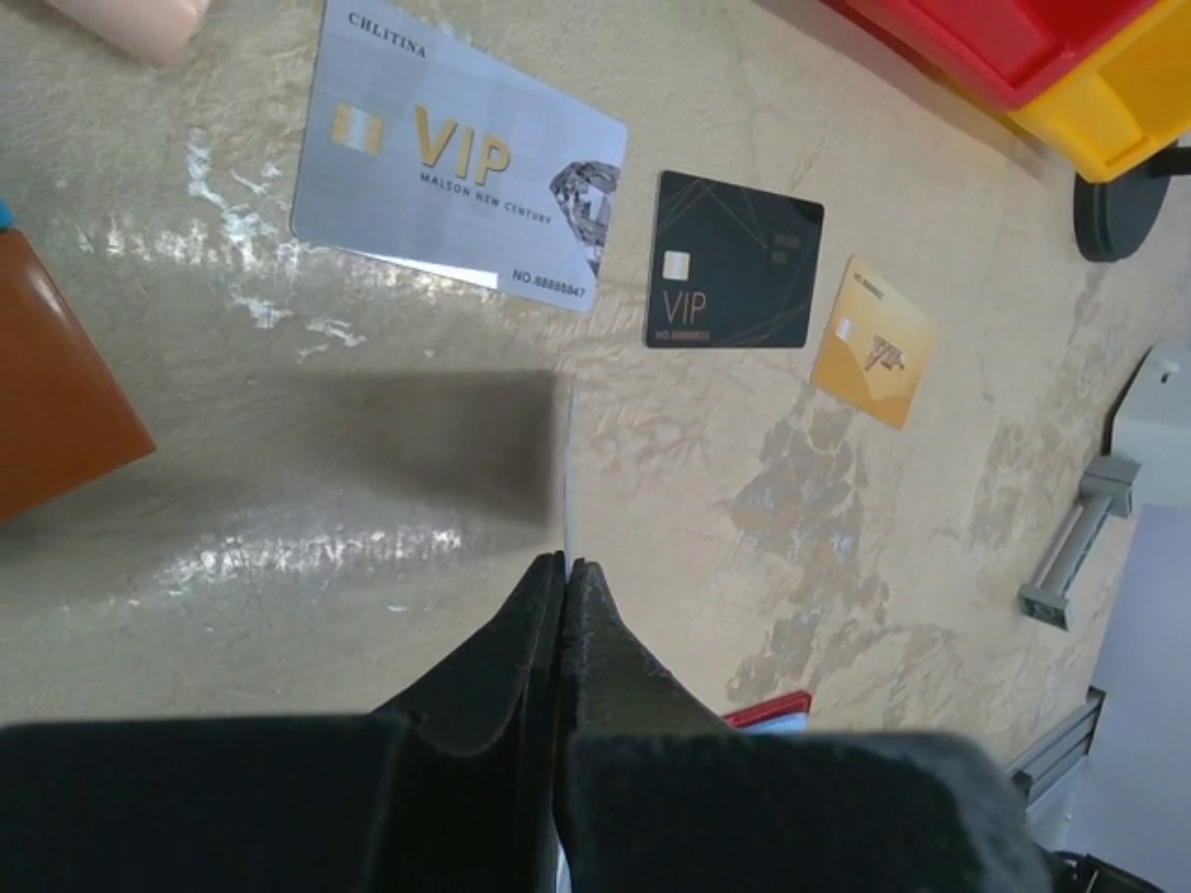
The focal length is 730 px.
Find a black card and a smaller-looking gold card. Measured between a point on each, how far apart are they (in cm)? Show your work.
Black card: pixel (734, 246), depth ≈ 24.3 cm
Smaller-looking gold card: pixel (879, 339), depth ≈ 31.6 cm
Offset in the image plane ≈ 7.9 cm
Depth offset = 31.6 - 24.3 = 7.3 cm
Total distance = √(offset in the image plane² + depth offset²) = √(7.9² + 7.3²) = 10.8 cm
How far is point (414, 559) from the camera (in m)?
0.194
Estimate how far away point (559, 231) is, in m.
0.199
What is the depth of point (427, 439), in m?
0.189
